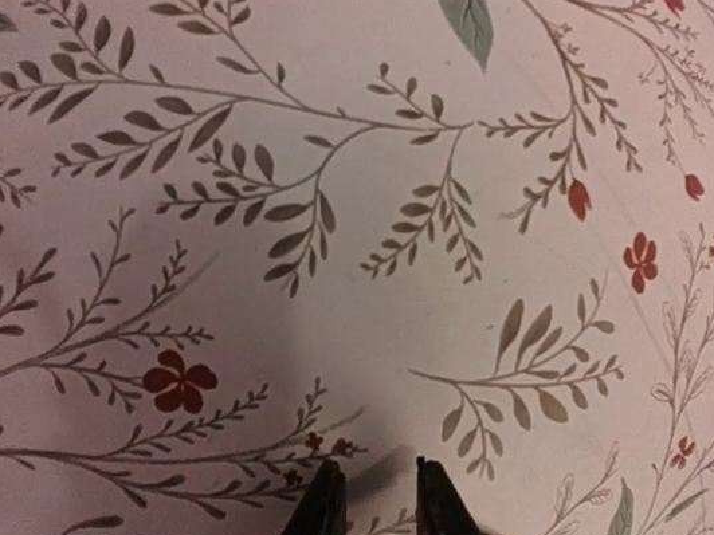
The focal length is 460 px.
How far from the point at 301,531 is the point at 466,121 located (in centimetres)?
9.3

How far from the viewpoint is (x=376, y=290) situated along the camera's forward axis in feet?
0.326

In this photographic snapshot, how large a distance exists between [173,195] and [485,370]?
0.081 meters

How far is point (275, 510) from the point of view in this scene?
9.5cm

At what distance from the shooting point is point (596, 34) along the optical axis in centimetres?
11.3

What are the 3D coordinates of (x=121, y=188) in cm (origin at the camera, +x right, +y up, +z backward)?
(-4.9, 1.6, -8.5)

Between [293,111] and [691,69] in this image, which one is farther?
[691,69]

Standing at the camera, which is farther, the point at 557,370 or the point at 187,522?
the point at 557,370

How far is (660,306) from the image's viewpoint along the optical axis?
12.2cm

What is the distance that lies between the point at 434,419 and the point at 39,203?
0.332 ft

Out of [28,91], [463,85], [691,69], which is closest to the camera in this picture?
[28,91]

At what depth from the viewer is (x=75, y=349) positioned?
84 mm

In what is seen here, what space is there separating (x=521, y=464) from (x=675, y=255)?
0.270ft

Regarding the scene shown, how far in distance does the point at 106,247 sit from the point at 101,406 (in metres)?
0.034

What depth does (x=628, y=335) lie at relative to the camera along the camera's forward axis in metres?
0.118

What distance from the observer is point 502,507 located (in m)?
0.110

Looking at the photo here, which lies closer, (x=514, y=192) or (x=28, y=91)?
(x=28, y=91)

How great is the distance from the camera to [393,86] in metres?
0.098

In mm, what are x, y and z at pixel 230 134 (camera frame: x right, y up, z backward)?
(-27, 27, -90)

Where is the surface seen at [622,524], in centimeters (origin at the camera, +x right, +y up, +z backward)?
(9.0, -9.1, -12.3)

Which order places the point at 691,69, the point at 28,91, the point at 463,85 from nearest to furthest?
the point at 28,91
the point at 463,85
the point at 691,69

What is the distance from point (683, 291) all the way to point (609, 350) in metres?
0.039

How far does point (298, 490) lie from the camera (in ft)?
0.317
